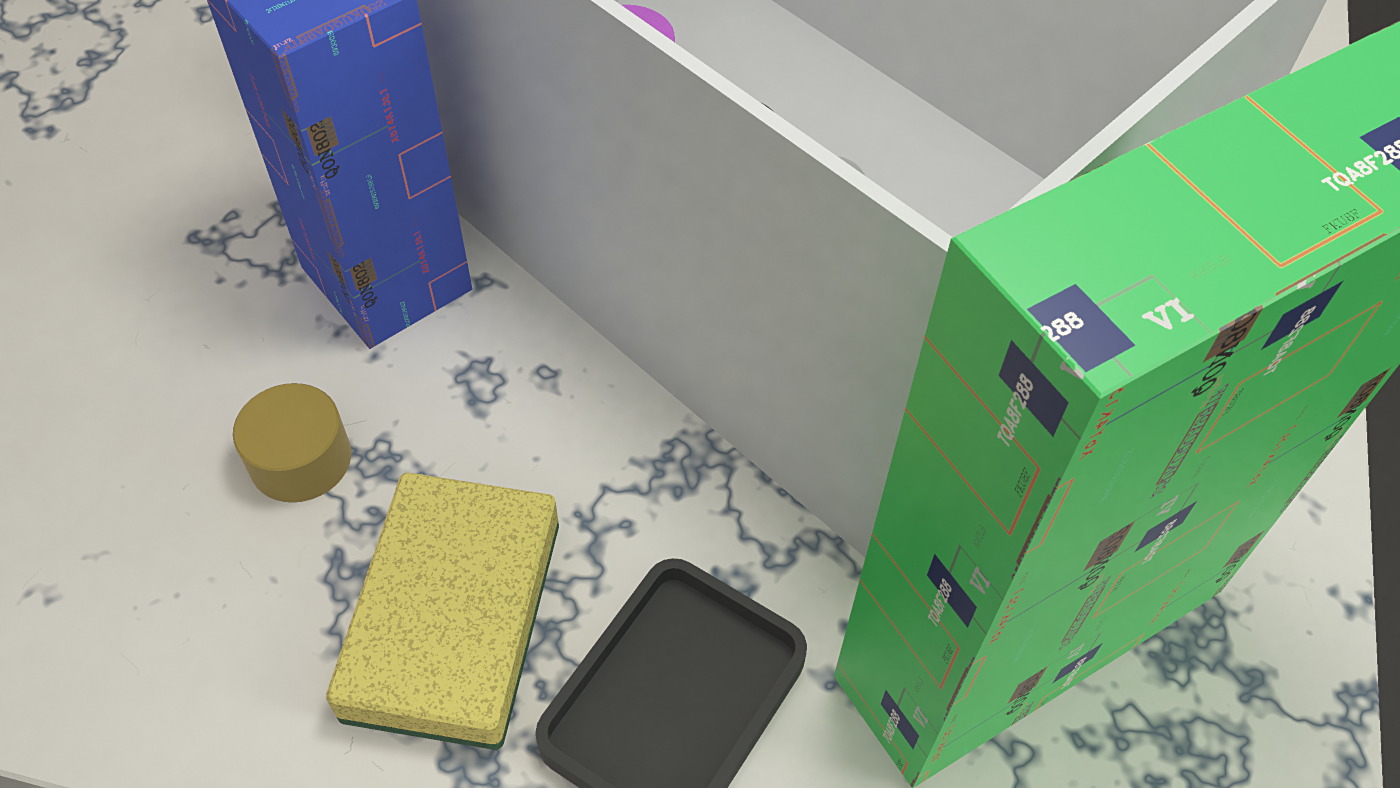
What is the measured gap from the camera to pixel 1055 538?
1.277 feet

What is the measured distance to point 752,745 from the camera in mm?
564

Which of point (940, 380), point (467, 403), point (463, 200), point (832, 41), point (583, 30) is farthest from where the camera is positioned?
point (832, 41)

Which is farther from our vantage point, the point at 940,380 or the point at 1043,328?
the point at 940,380

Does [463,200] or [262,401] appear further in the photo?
[463,200]

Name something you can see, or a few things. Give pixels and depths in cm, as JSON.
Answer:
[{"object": "tray", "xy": [673, 687], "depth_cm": 58.1}]

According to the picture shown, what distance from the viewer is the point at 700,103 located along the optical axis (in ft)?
1.62

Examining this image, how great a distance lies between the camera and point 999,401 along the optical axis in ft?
1.18

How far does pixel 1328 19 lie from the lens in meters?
0.84

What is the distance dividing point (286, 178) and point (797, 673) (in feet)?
1.08

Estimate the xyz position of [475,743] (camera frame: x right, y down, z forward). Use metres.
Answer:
(-0.095, 0.148, 0.563)

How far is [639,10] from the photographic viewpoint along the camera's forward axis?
0.78 m

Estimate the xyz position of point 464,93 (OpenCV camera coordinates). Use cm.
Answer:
(-11.3, -14.4, 63.9)

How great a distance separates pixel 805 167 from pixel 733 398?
0.574ft

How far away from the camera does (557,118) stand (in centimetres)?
58.5

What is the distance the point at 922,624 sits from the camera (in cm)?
47.4

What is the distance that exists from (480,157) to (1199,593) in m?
0.40

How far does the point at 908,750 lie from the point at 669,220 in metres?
0.24
